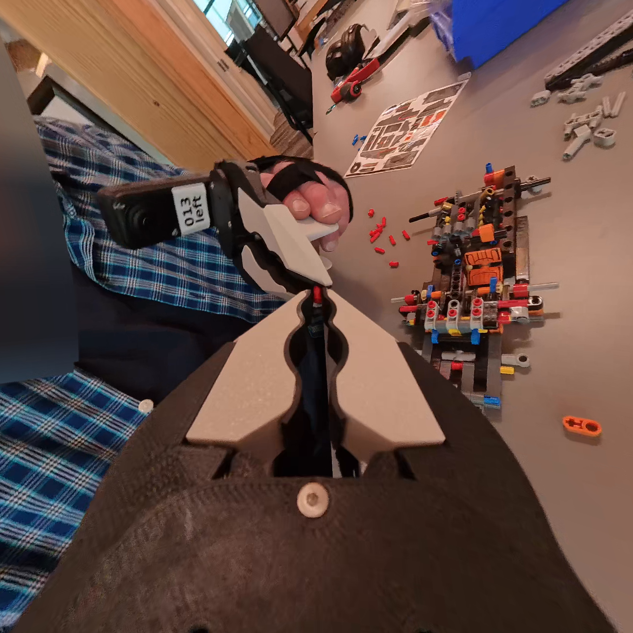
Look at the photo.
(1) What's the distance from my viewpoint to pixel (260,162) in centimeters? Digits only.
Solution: 24.6
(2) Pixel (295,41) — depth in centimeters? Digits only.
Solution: 286.8
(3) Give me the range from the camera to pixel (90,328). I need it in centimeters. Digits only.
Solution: 22.6
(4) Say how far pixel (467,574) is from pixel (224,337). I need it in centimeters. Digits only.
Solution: 28.7
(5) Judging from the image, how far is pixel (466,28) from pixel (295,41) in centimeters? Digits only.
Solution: 364.5
